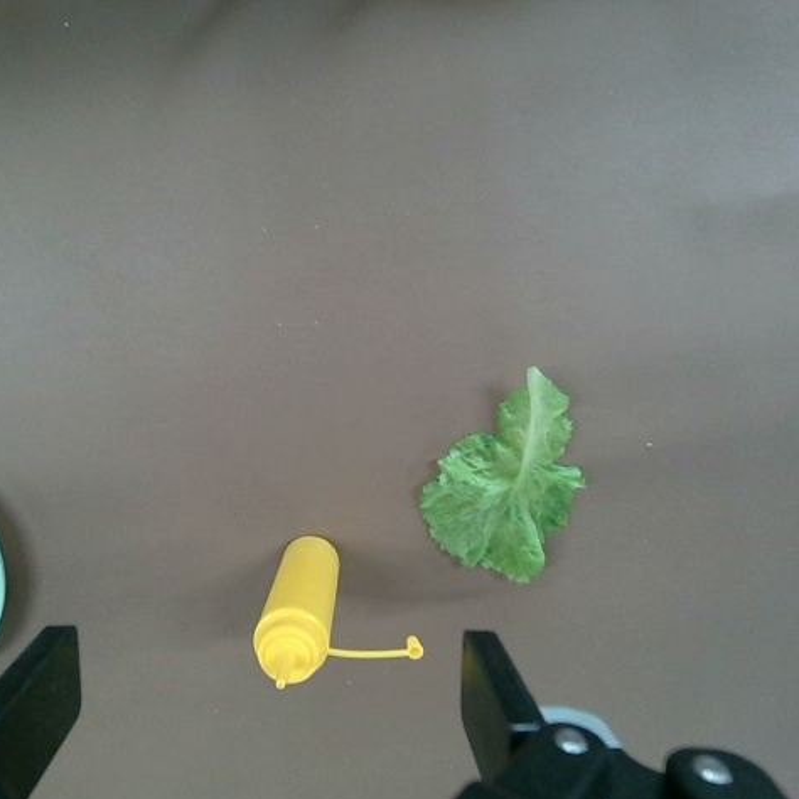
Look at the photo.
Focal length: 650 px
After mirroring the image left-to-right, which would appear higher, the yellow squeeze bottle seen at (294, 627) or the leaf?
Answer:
the leaf
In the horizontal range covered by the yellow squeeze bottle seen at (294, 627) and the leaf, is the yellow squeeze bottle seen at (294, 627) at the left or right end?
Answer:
left
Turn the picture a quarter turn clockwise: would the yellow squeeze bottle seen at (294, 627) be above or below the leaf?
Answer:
above
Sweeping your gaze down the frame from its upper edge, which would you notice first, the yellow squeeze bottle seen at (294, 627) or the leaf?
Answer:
the leaf
